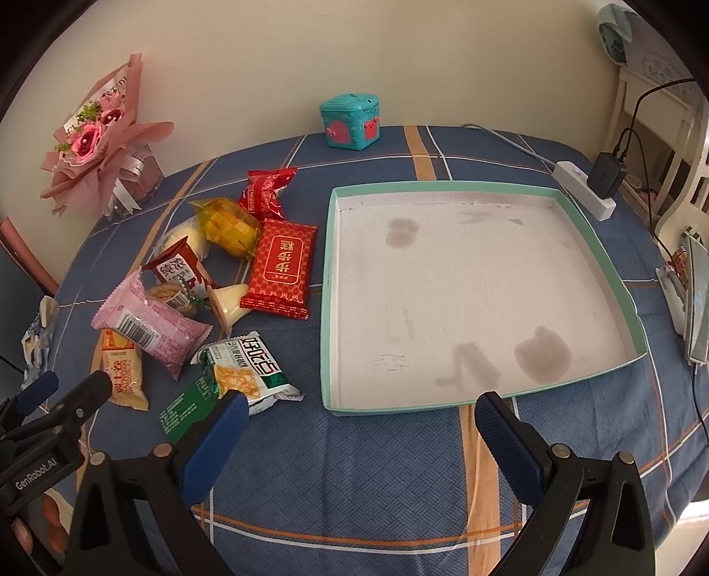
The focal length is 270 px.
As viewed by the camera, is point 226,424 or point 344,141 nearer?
point 226,424

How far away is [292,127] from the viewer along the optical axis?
43.7cm

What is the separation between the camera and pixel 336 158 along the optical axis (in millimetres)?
372

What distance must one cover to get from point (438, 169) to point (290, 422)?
34.9 cm

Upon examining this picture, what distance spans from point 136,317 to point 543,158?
59.0cm

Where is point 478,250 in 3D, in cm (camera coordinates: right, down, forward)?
(11.8, -6.2, 24.9)

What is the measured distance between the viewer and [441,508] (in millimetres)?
142

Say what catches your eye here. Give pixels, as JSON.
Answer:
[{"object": "tray", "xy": [597, 247]}]

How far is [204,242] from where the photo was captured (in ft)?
0.899

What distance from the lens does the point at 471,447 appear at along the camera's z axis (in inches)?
6.38

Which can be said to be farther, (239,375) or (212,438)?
(239,375)

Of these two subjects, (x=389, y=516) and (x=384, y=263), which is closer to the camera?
(x=389, y=516)

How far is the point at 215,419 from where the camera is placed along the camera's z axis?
0.251 ft

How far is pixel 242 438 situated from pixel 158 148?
0.658 metres

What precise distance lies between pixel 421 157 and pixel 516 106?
0.954 ft

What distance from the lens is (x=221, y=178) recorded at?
39.8 cm

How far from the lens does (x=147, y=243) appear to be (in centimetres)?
33.6

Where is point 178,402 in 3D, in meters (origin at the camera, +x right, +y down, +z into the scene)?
(-0.144, 0.072, 0.173)
